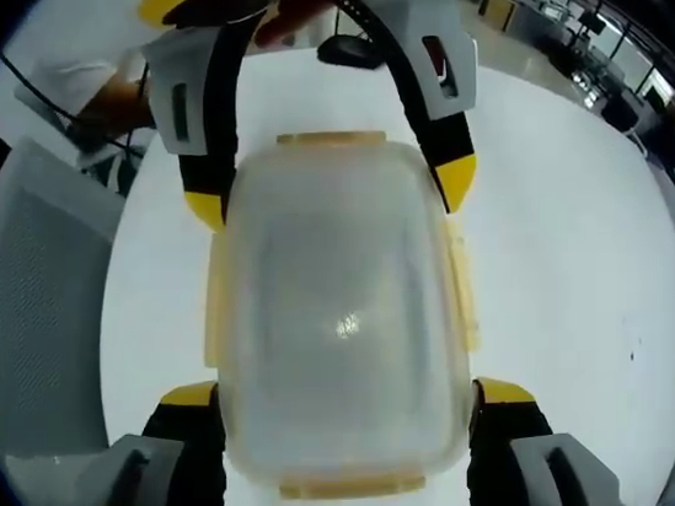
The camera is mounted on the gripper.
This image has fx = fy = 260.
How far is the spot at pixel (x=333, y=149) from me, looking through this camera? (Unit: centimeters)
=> Estimated at 16.0 cm.
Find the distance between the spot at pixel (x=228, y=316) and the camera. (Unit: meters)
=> Somewhere near 0.125 m.
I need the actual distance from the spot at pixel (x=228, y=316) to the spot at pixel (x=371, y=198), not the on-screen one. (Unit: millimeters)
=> It's about 104 mm.
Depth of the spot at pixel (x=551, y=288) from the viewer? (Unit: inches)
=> About 7.1 in.
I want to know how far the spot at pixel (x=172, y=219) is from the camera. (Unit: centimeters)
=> I'd say 20.4 cm.
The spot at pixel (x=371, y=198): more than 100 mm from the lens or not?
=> Yes
